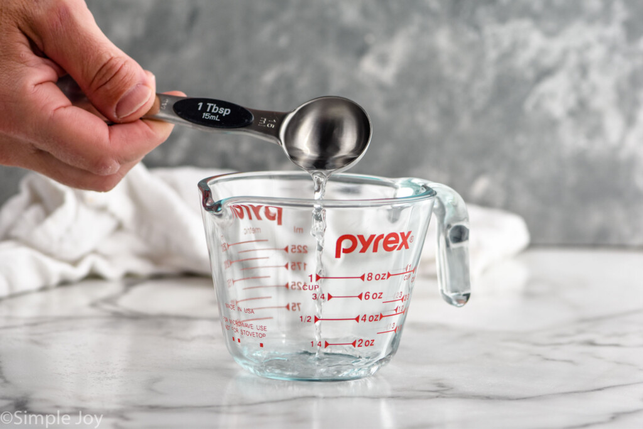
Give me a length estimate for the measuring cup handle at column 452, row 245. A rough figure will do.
5 centimeters.

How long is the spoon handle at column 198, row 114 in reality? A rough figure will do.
10 centimeters.

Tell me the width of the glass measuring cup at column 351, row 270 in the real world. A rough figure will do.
10 centimeters.

